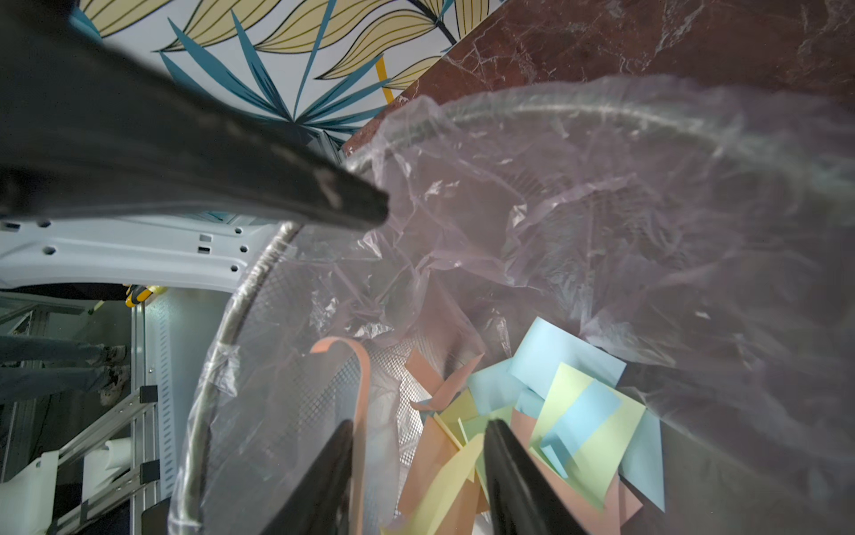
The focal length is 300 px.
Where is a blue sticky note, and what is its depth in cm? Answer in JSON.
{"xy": [642, 471], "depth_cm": 19.0}
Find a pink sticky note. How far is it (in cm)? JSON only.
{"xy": [455, 381], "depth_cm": 27.3}
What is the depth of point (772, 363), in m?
0.092
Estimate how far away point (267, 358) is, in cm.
14.9
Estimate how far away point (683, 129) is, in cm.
7.9
